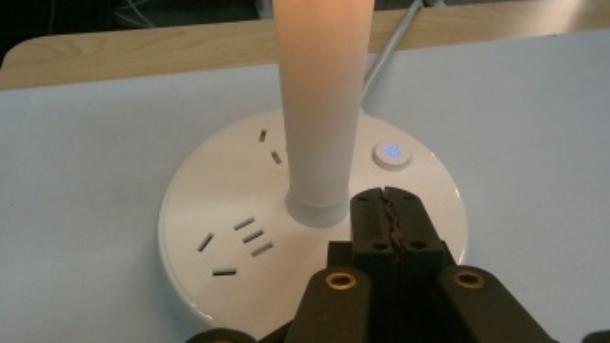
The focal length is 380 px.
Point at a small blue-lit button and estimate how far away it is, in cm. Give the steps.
Location: (390, 155)
Edge pixels: (372, 151), (408, 160)
Span in the image = √((408 - 372)² + (160 - 151)²) = 37 px
Actual span ≈ 1.5 cm
Depth = focal length × actual span / span in the image = 380 × 1.5 / 37 = 15.4 cm
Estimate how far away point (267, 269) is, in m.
0.125
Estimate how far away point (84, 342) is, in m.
0.136
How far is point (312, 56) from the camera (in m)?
0.085
